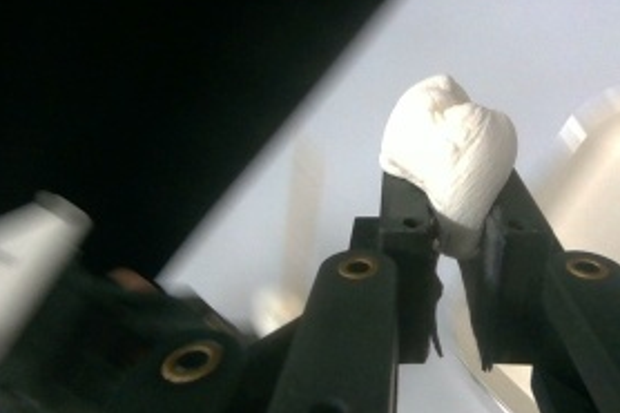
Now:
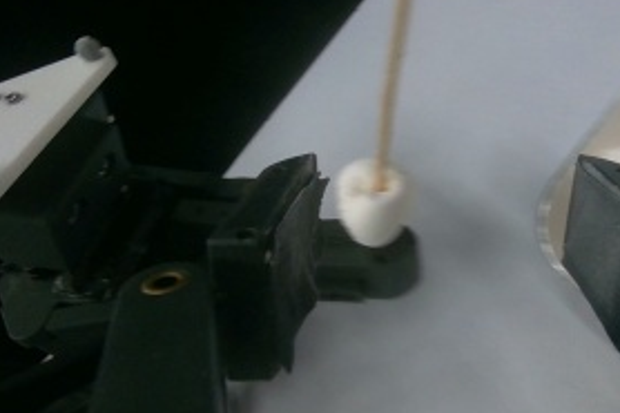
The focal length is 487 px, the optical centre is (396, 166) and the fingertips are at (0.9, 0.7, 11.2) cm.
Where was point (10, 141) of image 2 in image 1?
[9, 301]
